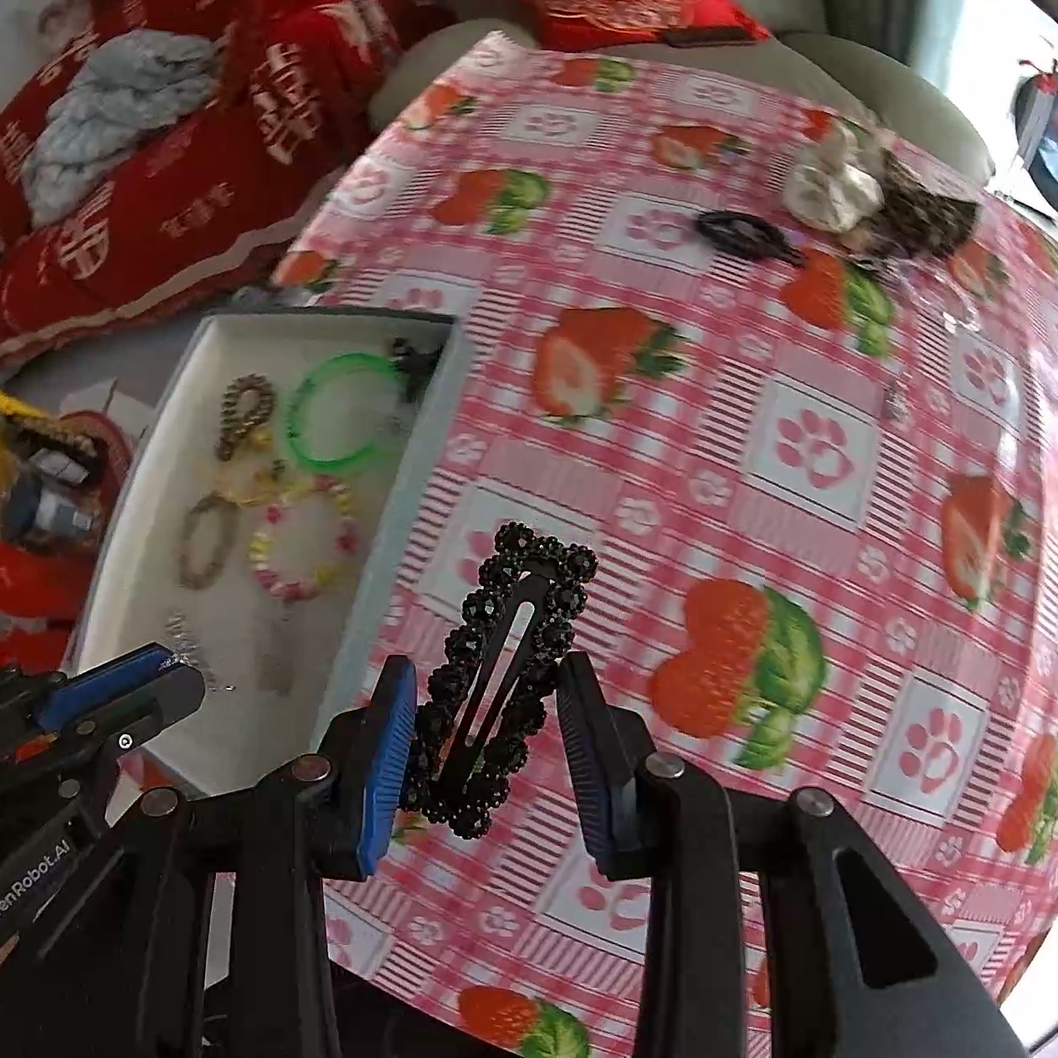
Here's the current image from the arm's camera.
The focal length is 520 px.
Check whether the width of the black beaded hair clip @ x=541, y=572 is under 1 centimetre.
a) No
b) Yes
a
Along the viewing direction, how far away is the black beaded hair clip @ x=541, y=572?
a) 6.0 centimetres
b) 12.9 centimetres
b
